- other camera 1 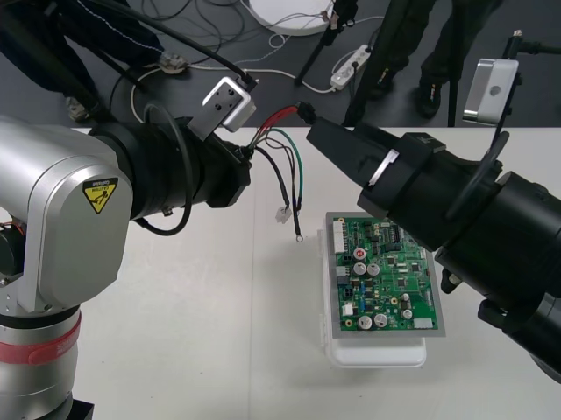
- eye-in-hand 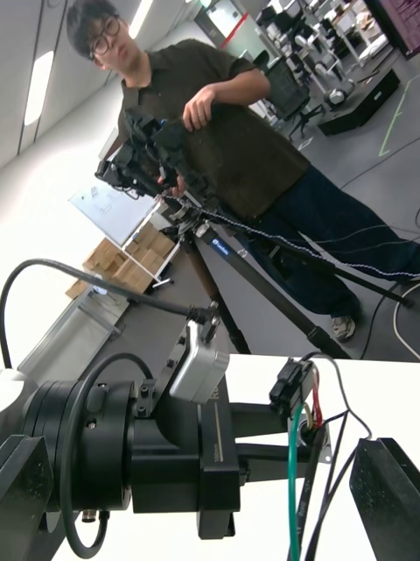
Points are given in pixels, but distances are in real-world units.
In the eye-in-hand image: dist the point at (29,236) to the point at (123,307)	165.3 centimeters.
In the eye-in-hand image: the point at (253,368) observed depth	81.4 centimeters.
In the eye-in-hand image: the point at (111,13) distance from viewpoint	117.1 centimeters.
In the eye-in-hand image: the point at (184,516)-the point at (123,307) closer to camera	The point at (184,516).
